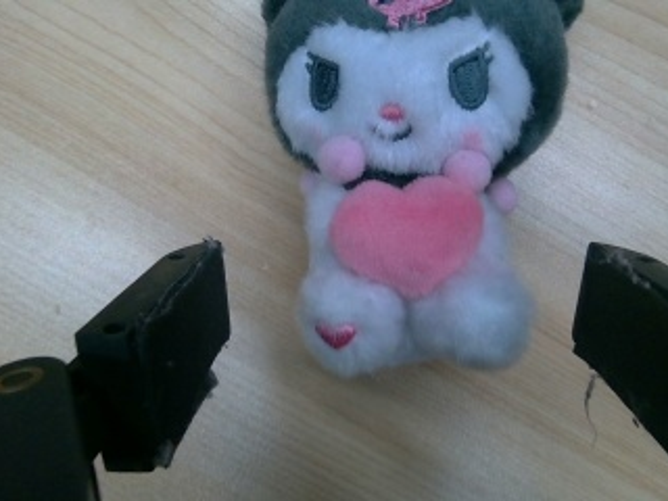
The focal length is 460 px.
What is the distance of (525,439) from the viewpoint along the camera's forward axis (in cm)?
13.8

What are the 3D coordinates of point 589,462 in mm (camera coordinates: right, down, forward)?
(81, 67, 138)

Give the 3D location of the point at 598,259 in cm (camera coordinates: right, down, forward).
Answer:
(5.1, 0.2, 8.5)

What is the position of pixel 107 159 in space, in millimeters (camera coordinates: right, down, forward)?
(-68, -28, 141)

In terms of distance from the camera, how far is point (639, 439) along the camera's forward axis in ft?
0.452

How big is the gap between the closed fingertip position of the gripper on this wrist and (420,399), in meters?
0.049

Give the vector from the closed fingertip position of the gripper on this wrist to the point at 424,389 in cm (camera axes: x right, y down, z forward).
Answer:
(1.2, 3.7, 2.7)

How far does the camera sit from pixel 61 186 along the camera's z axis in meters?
0.141

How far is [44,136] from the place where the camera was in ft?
0.465

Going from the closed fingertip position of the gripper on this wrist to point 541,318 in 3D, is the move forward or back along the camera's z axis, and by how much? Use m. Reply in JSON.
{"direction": "forward", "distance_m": 0.027}

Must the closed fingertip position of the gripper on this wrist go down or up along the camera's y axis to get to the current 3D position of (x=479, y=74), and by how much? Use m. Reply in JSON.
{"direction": "up", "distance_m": 0.043}

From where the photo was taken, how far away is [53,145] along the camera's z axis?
142 mm

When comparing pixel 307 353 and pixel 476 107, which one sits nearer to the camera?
pixel 476 107

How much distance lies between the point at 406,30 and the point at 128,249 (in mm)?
101

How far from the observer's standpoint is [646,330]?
0.073 metres

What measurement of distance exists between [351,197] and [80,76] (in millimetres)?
103

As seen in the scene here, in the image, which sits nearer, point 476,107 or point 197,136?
point 476,107

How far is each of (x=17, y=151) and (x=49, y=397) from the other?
11.0 cm

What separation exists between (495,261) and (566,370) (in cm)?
7.3

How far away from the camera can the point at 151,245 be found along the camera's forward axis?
0.141 m

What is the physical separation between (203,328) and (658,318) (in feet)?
0.257

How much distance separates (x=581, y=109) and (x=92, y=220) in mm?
156

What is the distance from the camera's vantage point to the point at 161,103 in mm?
141

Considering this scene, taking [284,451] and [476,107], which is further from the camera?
[284,451]

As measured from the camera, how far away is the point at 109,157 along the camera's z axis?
14.1 centimetres
